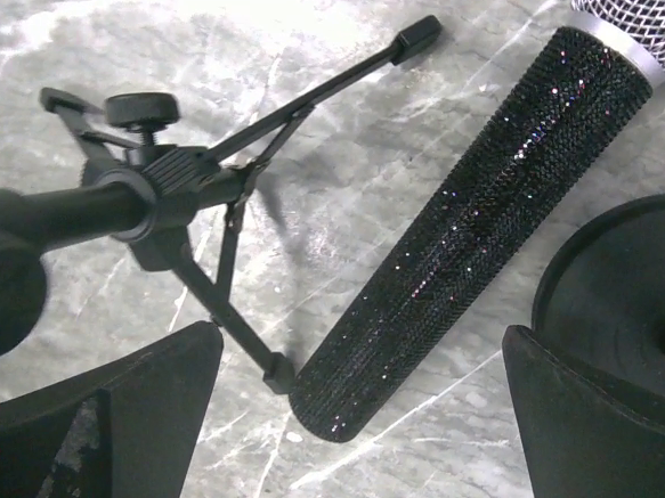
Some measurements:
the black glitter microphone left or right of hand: Right
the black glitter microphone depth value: 14.9 centimeters
